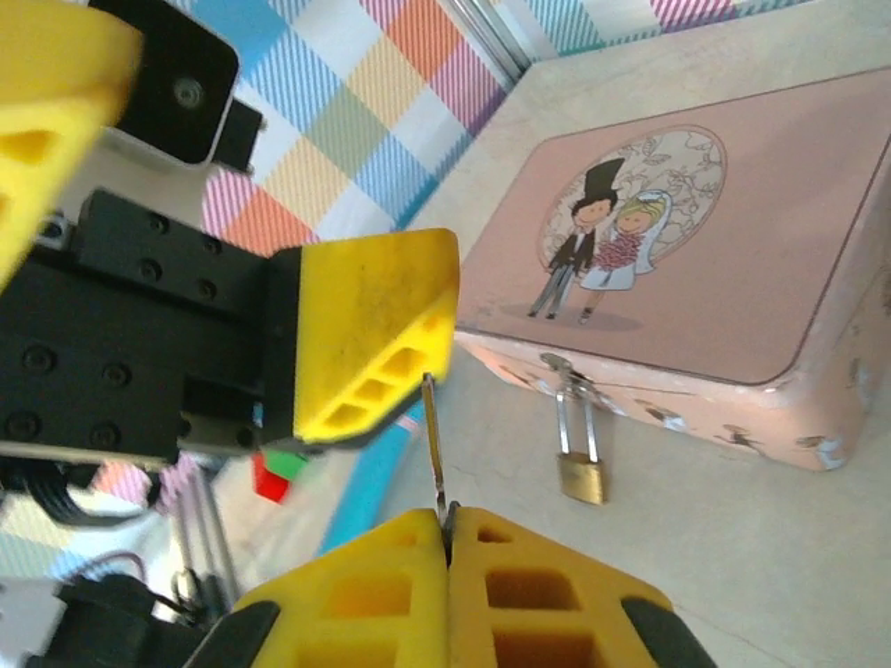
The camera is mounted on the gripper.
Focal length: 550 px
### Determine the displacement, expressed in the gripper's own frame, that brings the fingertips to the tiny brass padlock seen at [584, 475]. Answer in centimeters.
right by 8.2, down by 14.0 and forward by 18.2

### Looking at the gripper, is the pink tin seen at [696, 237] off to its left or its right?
right

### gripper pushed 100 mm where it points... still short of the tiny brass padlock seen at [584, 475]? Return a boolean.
true

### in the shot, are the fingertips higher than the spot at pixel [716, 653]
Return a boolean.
true

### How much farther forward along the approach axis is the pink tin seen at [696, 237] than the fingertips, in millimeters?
199

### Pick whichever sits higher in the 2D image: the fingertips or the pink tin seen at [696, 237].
the pink tin seen at [696, 237]

